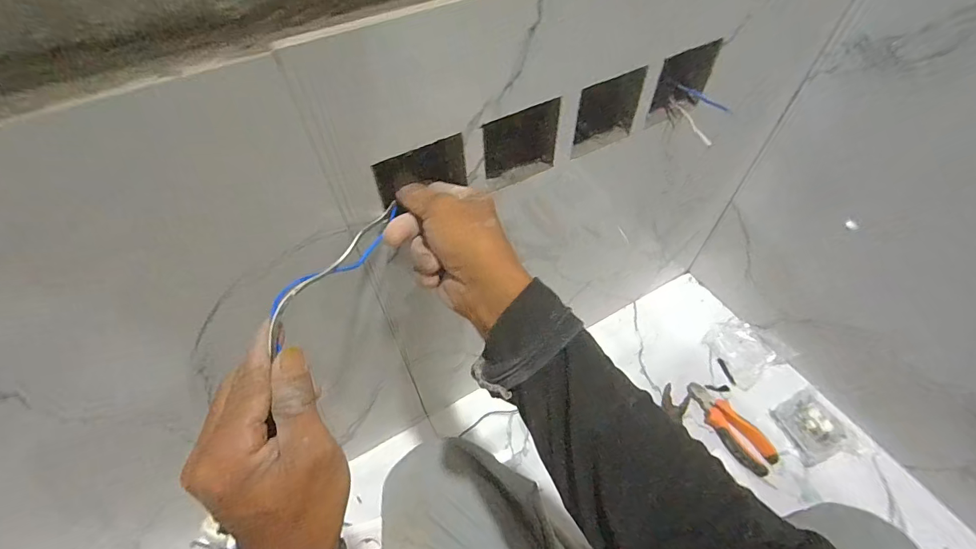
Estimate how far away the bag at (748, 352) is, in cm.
74.2
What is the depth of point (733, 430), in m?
0.662
